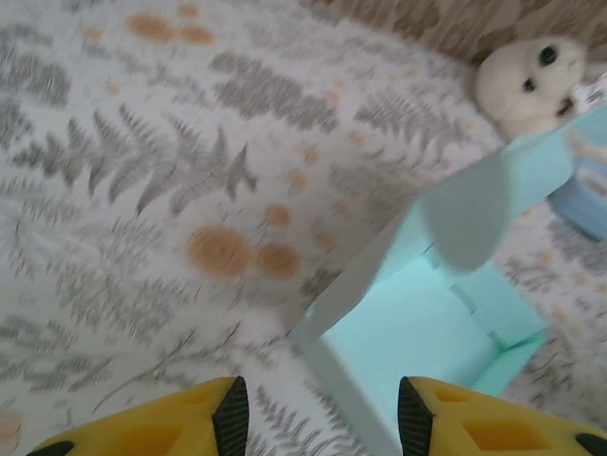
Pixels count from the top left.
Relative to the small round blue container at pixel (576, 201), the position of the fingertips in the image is lower.
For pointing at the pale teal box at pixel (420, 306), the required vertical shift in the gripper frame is down.
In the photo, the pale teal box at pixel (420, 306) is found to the right of the gripper.
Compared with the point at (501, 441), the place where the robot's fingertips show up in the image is higher.
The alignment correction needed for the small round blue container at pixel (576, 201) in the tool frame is 281 mm to the right and 72 mm down.
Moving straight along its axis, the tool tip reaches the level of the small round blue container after 344 mm.
